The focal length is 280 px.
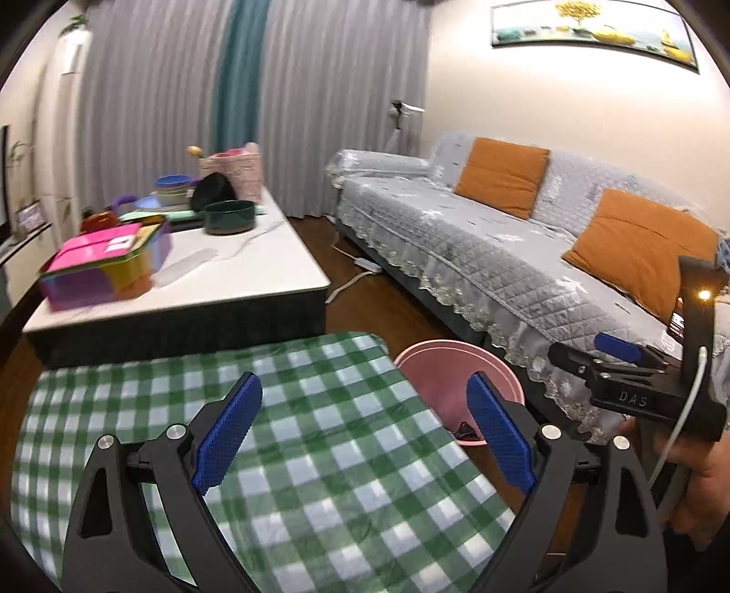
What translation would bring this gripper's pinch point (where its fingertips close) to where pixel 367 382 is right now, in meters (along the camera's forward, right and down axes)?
(0.267, 0.004, 0.088)

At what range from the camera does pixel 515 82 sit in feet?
3.789

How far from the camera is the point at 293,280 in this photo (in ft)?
1.418

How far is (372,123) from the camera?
2.046 m

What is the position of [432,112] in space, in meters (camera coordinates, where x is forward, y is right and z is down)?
(1.962, 0.570, -1.571)

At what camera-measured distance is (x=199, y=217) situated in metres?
0.651

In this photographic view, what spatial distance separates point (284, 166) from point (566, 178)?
6.277 feet

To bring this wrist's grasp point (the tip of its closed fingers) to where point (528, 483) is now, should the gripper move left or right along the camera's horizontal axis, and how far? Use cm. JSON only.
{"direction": "right", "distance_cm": 4.5}

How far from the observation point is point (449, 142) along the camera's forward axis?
1709 mm

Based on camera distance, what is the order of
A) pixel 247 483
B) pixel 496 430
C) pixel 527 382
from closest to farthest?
pixel 496 430 < pixel 247 483 < pixel 527 382

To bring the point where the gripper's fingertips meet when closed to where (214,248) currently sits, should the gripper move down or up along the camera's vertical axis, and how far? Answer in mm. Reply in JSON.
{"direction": "up", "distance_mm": 137}

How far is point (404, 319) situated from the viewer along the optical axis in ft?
3.639

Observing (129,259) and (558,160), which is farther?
(558,160)

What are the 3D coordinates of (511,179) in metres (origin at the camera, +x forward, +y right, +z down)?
(1.193, 0.739, -0.595)

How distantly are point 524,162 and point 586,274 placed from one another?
81.0 cm

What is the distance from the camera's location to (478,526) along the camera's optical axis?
0.211 metres

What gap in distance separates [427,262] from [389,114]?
1.778 m

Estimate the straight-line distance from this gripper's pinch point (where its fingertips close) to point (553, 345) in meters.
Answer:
0.151

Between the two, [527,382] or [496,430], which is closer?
[496,430]

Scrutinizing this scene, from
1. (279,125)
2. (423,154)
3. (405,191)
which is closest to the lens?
(405,191)

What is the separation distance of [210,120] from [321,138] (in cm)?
89.7

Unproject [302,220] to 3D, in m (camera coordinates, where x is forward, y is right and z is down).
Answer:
(2.208, -0.519, -0.636)

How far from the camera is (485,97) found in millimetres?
1418

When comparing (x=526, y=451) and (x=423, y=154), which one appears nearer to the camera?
(x=526, y=451)

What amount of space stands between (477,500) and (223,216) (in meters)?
0.706

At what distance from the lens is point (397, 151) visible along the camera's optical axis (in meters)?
2.158

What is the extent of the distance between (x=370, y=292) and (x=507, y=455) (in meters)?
1.206
